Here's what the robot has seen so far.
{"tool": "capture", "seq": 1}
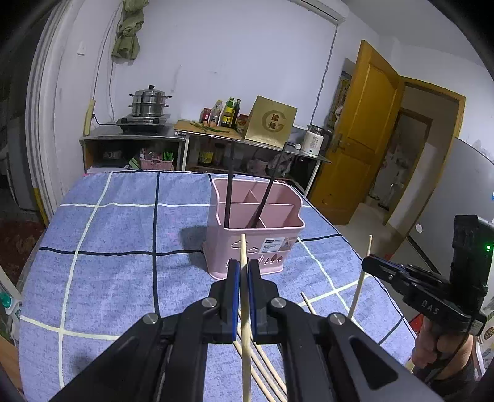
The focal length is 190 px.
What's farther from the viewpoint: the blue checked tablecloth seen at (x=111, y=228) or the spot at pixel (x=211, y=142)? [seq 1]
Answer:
the spot at pixel (x=211, y=142)
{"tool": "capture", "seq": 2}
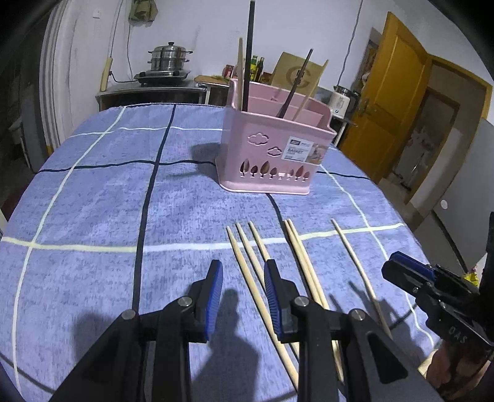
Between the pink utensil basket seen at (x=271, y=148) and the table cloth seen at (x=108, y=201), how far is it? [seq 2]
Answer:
approx. 216 millimeters
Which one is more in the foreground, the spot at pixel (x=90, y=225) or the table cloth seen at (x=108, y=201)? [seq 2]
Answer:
the spot at pixel (x=90, y=225)
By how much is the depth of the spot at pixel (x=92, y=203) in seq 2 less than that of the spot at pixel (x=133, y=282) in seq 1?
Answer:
68 millimeters
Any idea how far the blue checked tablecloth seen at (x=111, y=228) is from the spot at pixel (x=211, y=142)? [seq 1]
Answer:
approx. 1273 millimeters
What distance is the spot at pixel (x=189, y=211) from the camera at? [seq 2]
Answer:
approx. 212 millimeters
